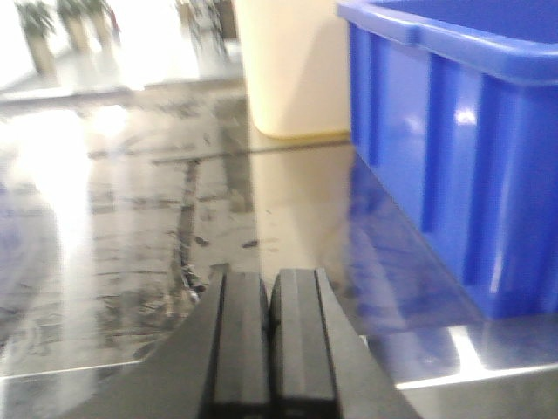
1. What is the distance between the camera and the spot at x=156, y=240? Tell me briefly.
It's roughly 38.4 cm from the lens.
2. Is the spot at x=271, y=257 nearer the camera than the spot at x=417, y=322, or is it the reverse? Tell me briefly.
The spot at x=417, y=322.
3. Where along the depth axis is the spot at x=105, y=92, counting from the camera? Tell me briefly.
About 86.3 cm.
